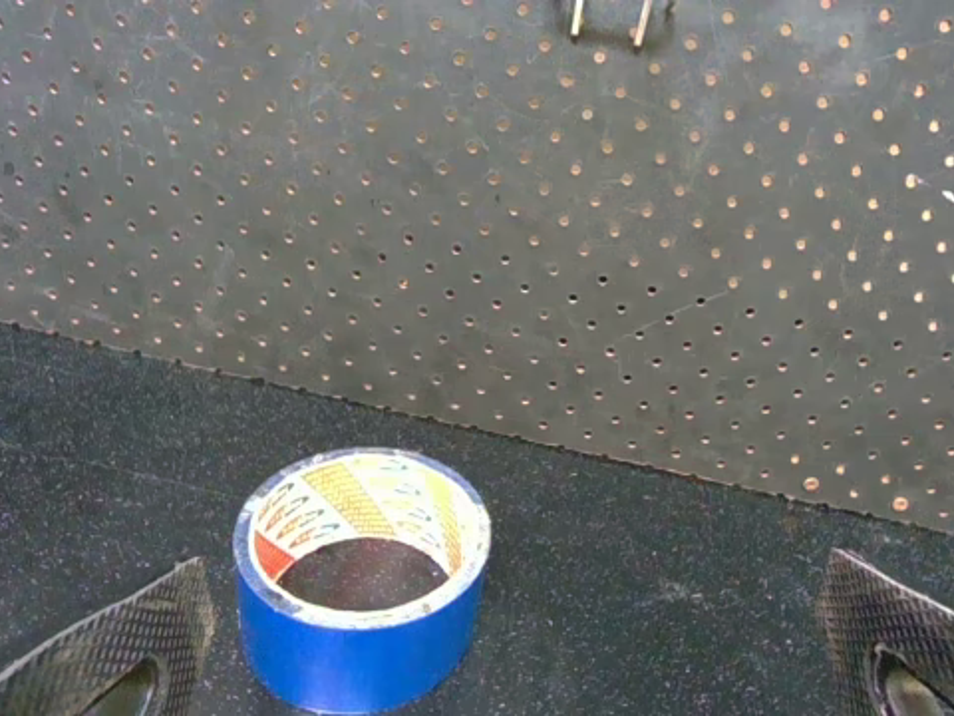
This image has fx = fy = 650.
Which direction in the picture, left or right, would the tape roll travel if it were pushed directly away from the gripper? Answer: left
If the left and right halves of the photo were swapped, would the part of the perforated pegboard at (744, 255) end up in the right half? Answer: no
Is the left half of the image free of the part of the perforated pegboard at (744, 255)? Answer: yes
